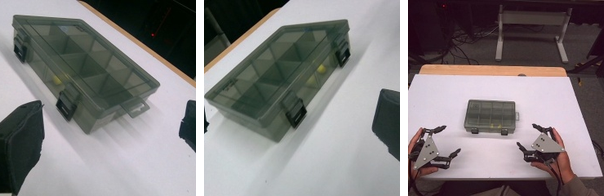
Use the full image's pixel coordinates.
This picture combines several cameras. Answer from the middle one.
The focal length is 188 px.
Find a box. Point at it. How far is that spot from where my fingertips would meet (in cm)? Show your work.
Where the fingertips would meet: at (293, 114), depth ≈ 11.2 cm
Box: at (283, 71), depth ≈ 27.5 cm
Ahead = object depth - fingertip depth = 27.5 - 11.2 = 16.3 cm
Right of the fingertips ≈ 0.1 cm
Down from the fingertips ≈ -5.4 cm
Straight-line distance = √(ahead² + right² + down²) = √(16.3² + 0.1² + (-5.4)²) = 17.2 cm
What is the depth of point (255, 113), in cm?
19.9
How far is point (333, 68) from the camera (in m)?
0.267
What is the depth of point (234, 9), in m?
1.983
